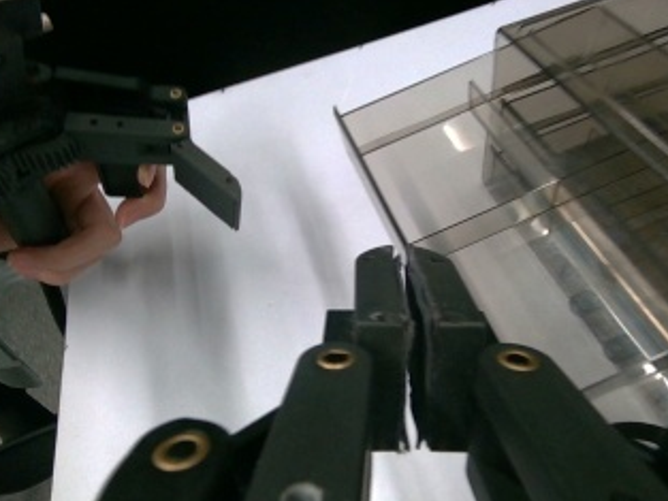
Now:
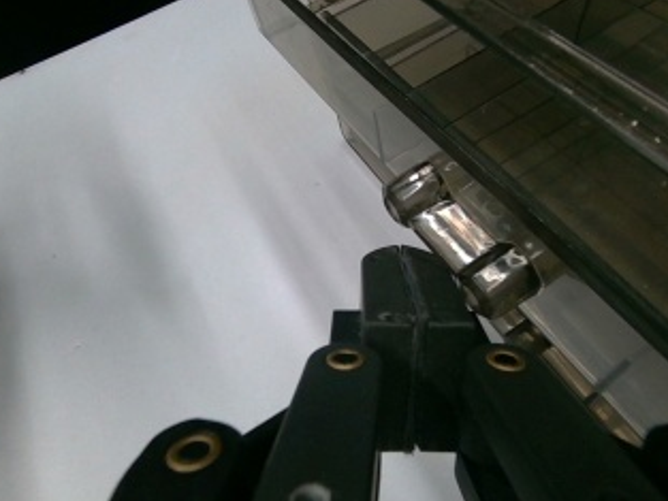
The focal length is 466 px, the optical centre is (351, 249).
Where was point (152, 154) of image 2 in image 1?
[328, 172]
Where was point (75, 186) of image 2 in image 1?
[268, 187]
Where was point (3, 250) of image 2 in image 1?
[213, 227]
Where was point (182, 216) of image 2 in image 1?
[353, 222]
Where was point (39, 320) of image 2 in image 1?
[243, 282]
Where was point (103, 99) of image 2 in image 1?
[287, 122]
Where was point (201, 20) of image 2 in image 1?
[367, 69]
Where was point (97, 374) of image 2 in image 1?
[289, 326]
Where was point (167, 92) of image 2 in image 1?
[339, 125]
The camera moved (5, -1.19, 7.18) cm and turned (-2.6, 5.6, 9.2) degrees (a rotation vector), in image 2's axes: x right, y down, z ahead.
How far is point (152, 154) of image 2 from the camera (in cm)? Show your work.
Same point in image 1: (328, 172)
Lens distortion: small
Without the rotation = (328, 172) rotated by (2.6, -5.6, -9.2) degrees = (268, 158)
Shift in x = 268 - 152 = 116 px
Pixels from centre = 268 - 351 = -83 px
Depth = (focal length × move right - pixels from centre × move ahead) / shift = (466 × 5 - (-83) × 7.18) / 116 = (2330 - (-595.94)) / 116 = 2925.94 / 116 = 25.2 cm
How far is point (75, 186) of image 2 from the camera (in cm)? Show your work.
Same point in image 1: (268, 187)
Lens distortion: small
Without the rotation = (268, 187) rotated by (2.6, -5.6, -9.2) degrees = (209, 182)
Shift in x = 209 - 75 = 134 px
Pixels from centre = 209 - 351 = -142 px
Depth = (focal length × move right - pixels from centre × move ahead) / shift = (466 × 5 - (-142) × 7.18) / 134 = (2330 - (-1019.56)) / 134 = 3349.56 / 134 = 25.0 cm
